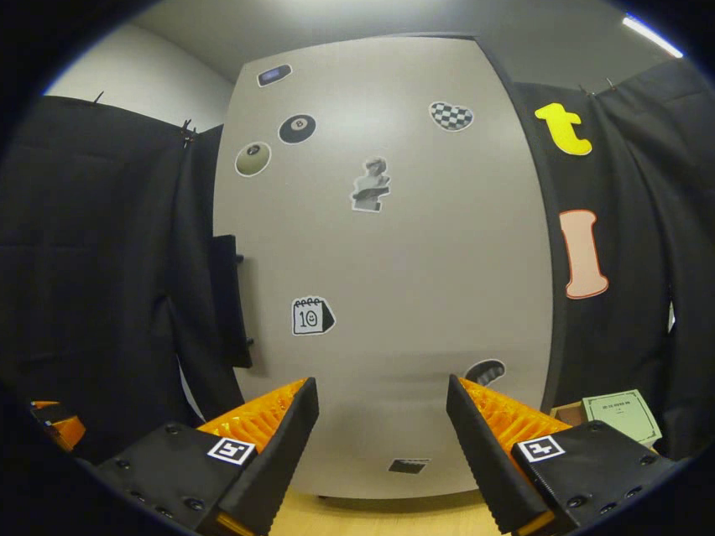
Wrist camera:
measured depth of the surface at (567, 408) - 0.41 metres
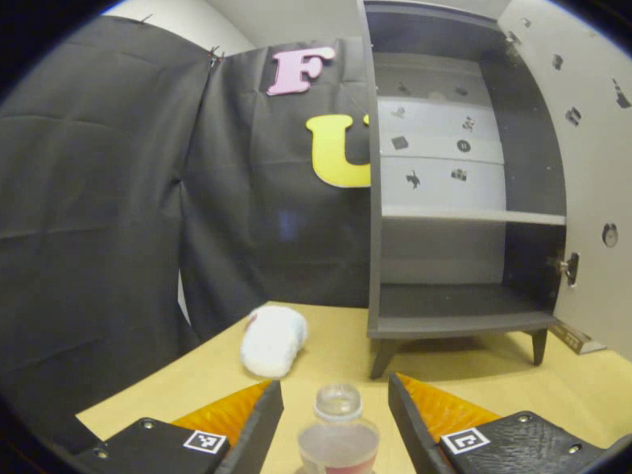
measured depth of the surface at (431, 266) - 0.60 metres
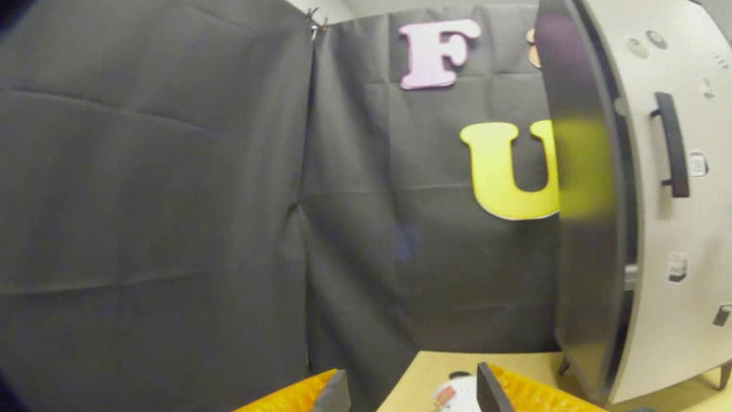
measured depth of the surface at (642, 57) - 0.26 metres
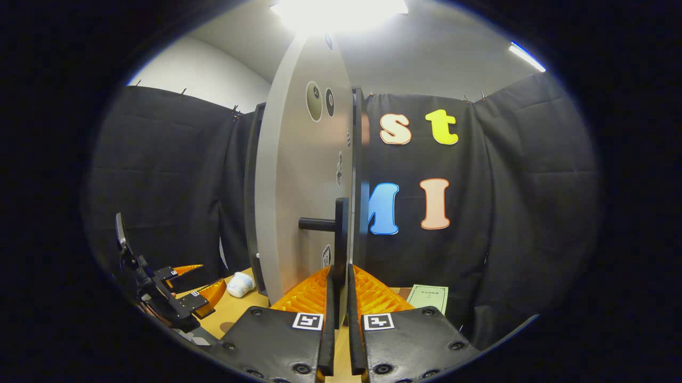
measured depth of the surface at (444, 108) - 0.77 metres
